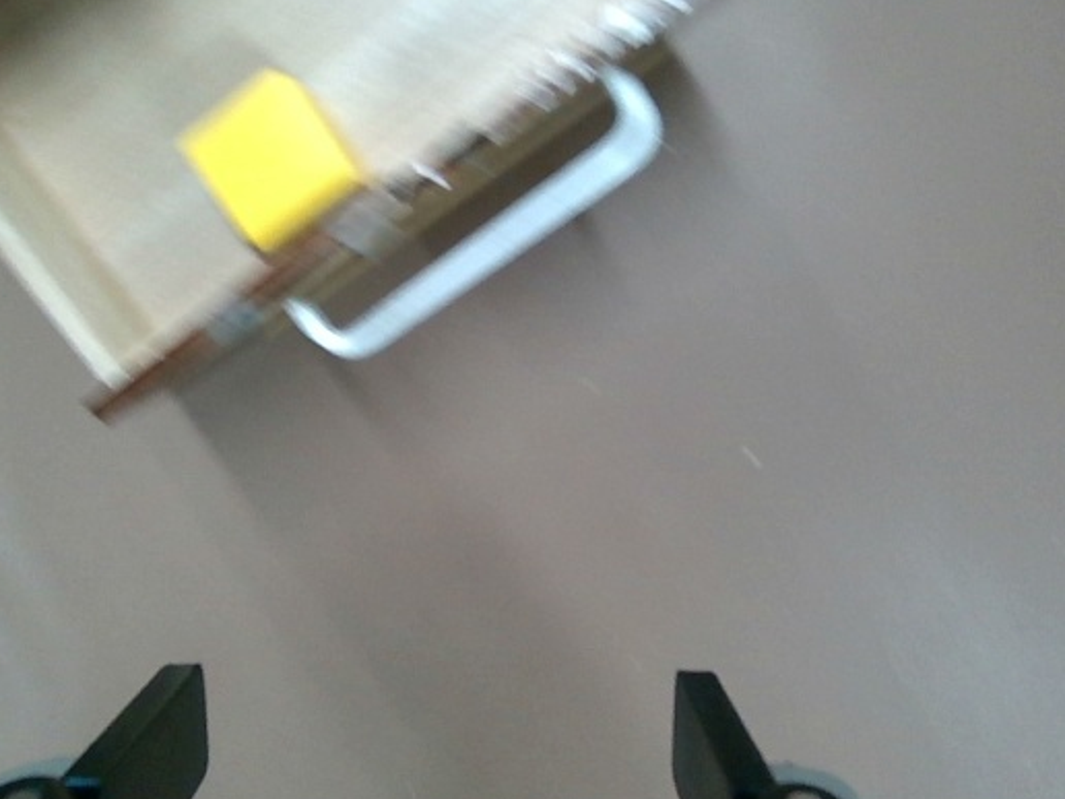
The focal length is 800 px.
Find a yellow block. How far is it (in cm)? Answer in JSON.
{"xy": [269, 153], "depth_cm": 30.1}
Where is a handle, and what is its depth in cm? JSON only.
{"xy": [630, 143], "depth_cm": 31.9}
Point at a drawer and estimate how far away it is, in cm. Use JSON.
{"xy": [44, 56], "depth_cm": 34.2}
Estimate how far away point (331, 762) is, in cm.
51.4
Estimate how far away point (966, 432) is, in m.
0.462
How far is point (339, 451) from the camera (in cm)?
48.8
